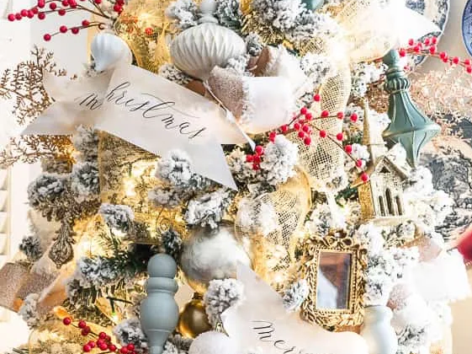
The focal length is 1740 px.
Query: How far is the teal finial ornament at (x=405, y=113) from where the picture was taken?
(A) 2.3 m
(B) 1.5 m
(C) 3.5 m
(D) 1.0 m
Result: (A) 2.3 m
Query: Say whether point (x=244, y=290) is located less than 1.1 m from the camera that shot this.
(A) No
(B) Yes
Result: (A) No
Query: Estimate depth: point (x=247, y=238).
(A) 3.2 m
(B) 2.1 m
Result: (B) 2.1 m
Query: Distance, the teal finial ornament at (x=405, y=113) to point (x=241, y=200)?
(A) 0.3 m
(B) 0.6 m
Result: (A) 0.3 m
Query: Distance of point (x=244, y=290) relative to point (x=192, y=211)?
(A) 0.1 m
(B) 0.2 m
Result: (A) 0.1 m
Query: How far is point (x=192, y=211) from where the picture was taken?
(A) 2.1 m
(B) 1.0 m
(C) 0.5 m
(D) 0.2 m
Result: (A) 2.1 m
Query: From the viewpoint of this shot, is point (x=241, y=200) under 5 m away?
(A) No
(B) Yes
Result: (B) Yes
